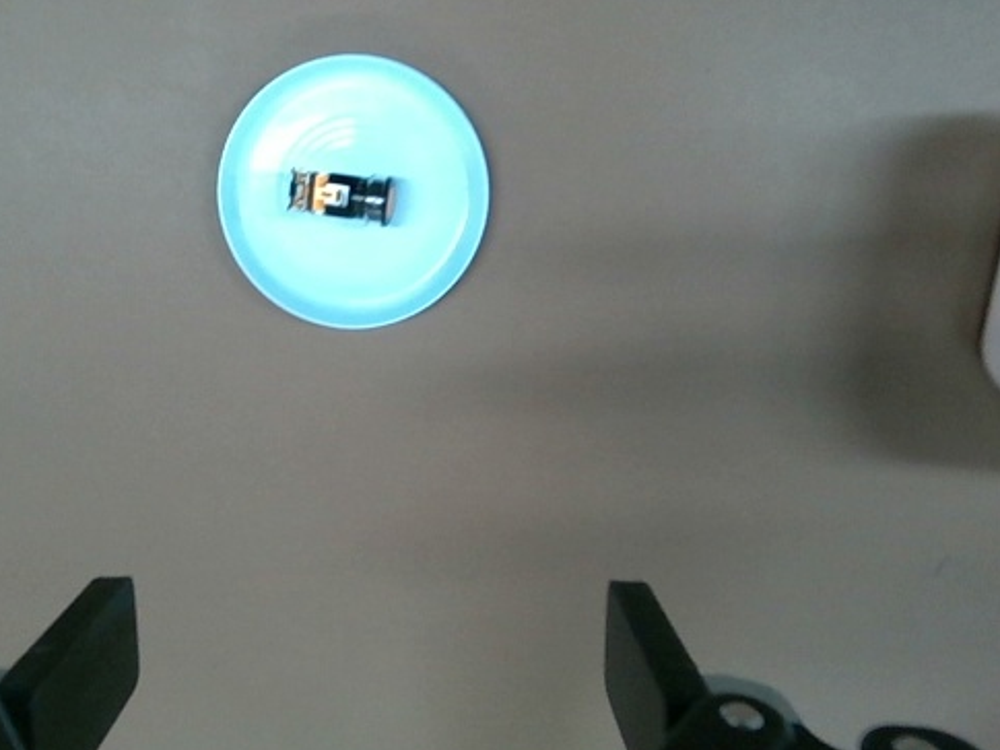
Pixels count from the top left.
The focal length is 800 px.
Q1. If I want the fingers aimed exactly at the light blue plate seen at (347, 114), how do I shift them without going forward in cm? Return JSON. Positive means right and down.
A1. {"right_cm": -4.1, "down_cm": -17.2}

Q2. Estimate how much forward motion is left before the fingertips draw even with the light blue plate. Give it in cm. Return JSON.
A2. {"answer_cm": 40.2}

